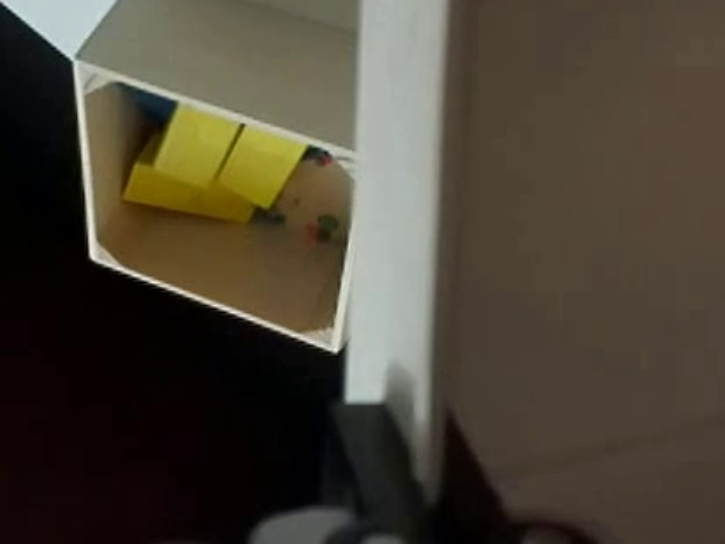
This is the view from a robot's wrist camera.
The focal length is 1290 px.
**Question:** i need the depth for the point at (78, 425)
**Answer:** Around 109.0 centimeters.

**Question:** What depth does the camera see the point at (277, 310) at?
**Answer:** Around 60.9 centimeters.

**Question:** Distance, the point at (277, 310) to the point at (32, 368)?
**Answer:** Around 53.9 centimeters.

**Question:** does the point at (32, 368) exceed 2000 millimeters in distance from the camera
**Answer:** No.

